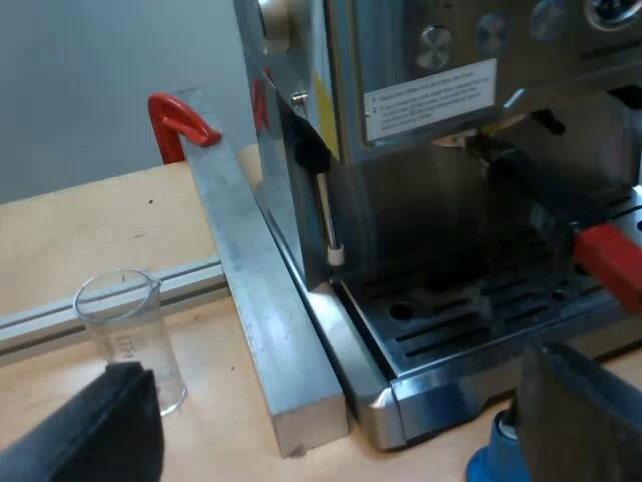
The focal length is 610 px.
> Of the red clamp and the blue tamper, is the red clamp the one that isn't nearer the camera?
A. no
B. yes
B
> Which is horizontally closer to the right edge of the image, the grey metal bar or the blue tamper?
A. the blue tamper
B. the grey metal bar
A
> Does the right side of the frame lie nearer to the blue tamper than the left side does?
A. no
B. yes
B
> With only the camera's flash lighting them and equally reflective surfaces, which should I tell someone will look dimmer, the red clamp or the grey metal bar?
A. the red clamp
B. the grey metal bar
A
